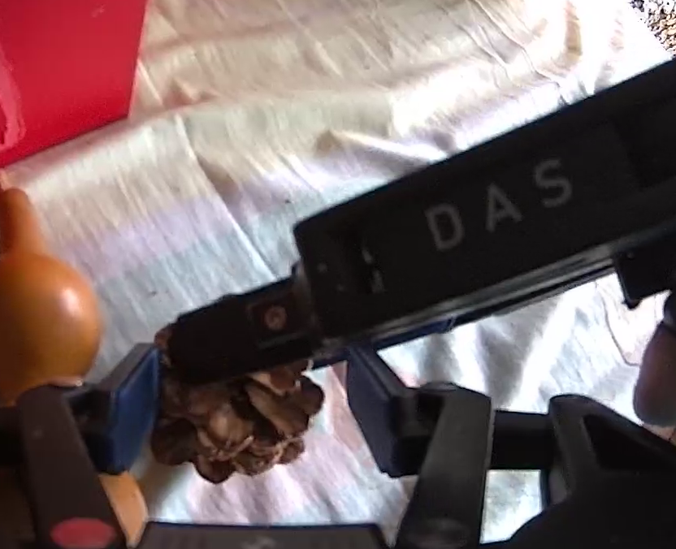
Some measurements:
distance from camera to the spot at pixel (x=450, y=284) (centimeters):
8
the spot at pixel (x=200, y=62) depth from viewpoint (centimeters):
24
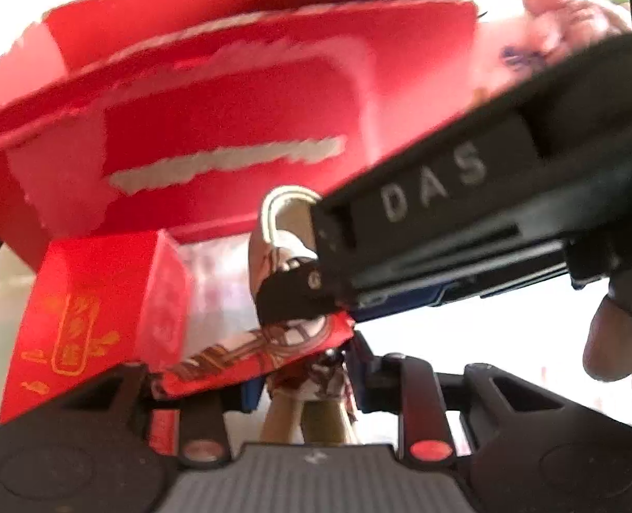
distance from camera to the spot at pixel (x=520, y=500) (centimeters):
5
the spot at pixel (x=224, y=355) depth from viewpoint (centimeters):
9
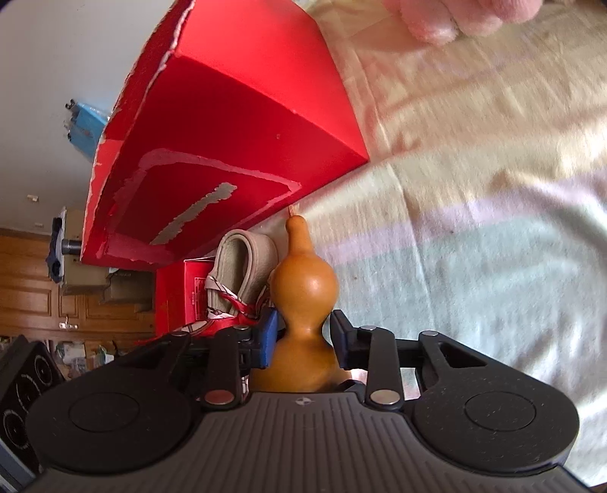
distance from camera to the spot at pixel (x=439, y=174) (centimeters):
13
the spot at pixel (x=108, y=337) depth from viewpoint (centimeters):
195
